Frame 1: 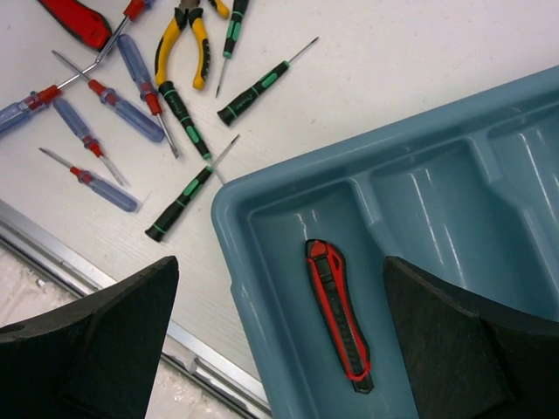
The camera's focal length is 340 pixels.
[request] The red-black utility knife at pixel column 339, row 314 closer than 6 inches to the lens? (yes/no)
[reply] no
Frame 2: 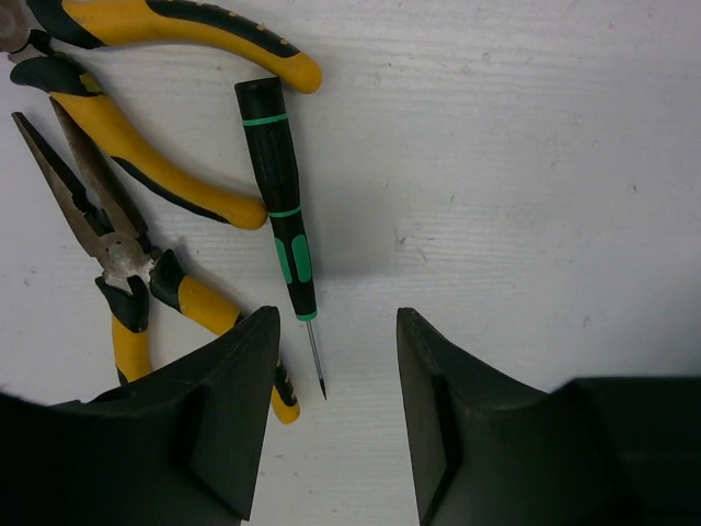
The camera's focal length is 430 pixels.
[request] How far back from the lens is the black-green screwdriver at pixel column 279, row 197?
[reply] about 6.3 inches
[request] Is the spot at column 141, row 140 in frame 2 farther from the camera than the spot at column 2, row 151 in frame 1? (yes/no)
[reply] no
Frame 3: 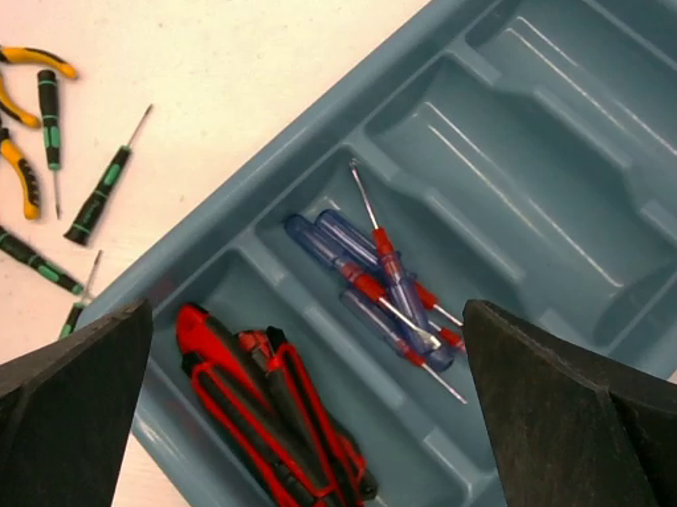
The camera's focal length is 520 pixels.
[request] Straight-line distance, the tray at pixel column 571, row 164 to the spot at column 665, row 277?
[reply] about 4.2 inches
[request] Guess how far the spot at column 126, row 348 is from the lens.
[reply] about 5.0 inches
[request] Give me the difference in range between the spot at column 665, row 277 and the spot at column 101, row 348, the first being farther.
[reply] about 11.1 inches
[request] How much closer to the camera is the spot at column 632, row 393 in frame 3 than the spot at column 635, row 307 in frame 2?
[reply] 4.7 inches
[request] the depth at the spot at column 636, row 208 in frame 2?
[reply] about 7.2 inches
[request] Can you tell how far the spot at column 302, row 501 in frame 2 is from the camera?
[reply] about 9.4 inches
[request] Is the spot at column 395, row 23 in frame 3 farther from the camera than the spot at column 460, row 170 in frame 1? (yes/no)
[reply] yes
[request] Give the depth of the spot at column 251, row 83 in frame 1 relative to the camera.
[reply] about 15.3 inches
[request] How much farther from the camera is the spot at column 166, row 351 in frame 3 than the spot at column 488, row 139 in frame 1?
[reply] 2.5 inches
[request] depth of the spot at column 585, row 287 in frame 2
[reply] about 7.7 inches
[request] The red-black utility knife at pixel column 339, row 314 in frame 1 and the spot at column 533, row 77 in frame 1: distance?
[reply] about 10.6 inches
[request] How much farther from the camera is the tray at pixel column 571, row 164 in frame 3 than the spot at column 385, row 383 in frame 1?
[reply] 2.8 inches
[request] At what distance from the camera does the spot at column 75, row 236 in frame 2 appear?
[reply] about 6.9 inches
